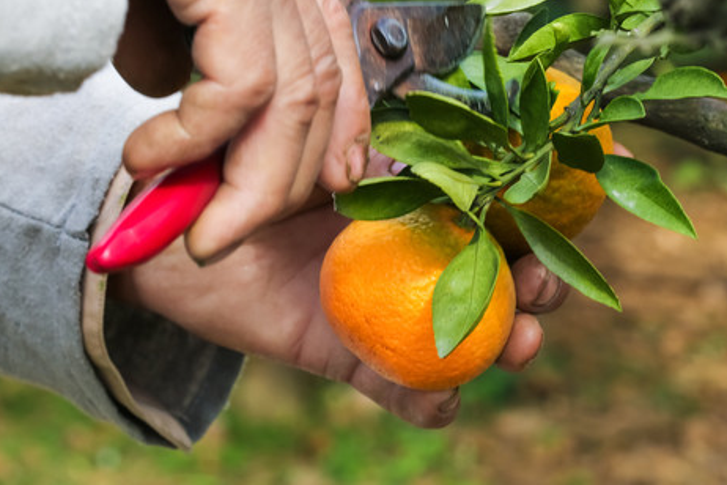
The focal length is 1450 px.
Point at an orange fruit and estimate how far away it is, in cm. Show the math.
Location: (403, 298)
Endpoints: (342, 232), (480, 372)
Apparent size = sqrt((480 - 342)**2 + (372 - 232)**2) = 197 px
True size ~ 7.3 cm
Depth = focal length * true size / apparent size = 1450 * 7.3 / 197 = 53.7 cm
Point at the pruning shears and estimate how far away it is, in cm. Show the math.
Location: (386, 74)
Endpoints: (87, 263), (480, 5)
Apparent size = sqrt((480 - 87)**2 + (263 - 5)**2) = 470 px
True size ~ 17.9 cm
Depth = focal length * true size / apparent size = 1450 * 17.9 / 470 = 55.2 cm
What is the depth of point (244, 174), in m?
0.47
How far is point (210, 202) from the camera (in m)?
0.47
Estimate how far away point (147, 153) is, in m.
0.46
